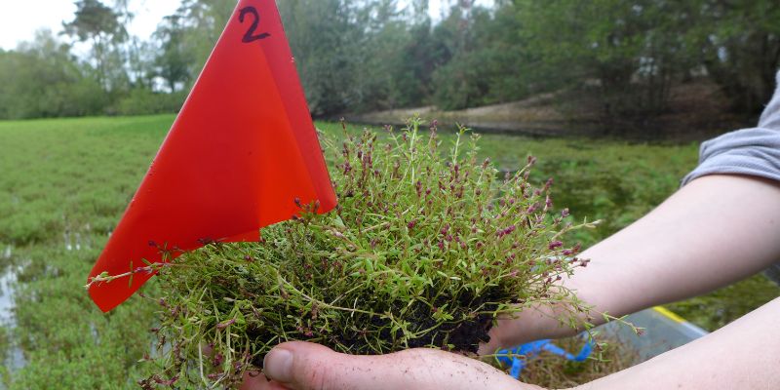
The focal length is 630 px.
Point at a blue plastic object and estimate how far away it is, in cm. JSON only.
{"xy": [534, 351], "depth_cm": 91.3}
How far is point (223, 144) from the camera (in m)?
0.67
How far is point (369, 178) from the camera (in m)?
0.71
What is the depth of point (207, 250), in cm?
68.6
